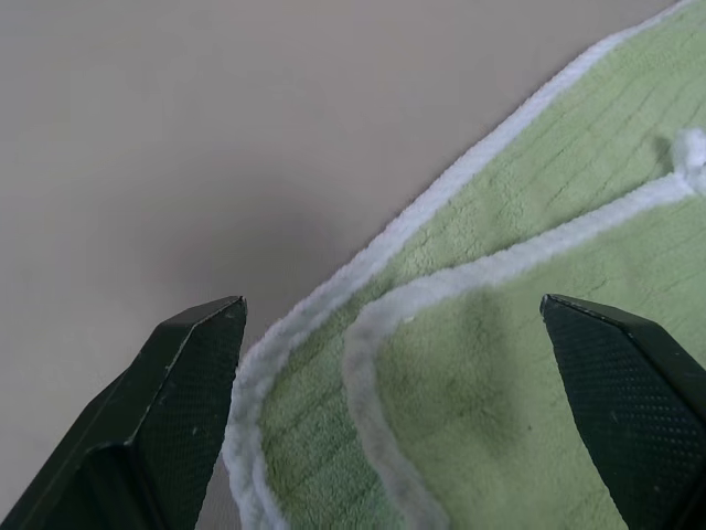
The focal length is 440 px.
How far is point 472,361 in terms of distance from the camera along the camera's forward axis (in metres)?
0.128

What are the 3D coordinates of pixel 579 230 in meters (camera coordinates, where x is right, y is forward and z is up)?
(0.081, 0.154, 0.013)

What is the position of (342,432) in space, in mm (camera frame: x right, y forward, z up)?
(-3, 113, -43)

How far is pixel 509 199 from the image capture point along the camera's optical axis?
0.528 feet

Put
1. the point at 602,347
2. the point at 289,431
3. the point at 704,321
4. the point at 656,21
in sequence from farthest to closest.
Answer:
the point at 656,21, the point at 704,321, the point at 289,431, the point at 602,347

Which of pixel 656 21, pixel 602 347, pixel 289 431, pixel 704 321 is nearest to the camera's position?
pixel 602 347

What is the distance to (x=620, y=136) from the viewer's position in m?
0.181

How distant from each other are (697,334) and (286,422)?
0.144 metres

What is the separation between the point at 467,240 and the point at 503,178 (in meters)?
0.033

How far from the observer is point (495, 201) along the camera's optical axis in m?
0.159

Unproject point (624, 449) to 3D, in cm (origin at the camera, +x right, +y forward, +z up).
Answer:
(4.5, 7.2, -3.1)

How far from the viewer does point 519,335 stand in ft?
0.444

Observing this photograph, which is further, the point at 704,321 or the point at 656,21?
the point at 656,21

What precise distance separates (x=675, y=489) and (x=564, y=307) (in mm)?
40

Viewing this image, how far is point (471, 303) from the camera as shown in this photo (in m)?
0.136

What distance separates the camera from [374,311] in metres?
0.130

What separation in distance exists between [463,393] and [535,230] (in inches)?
2.72

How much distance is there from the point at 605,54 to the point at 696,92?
4.4 centimetres

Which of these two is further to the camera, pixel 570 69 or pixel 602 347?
pixel 570 69

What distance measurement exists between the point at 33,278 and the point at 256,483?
9.0cm

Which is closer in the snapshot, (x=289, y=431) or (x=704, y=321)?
(x=289, y=431)

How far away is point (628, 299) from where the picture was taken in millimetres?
149

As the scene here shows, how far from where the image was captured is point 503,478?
0.116 meters
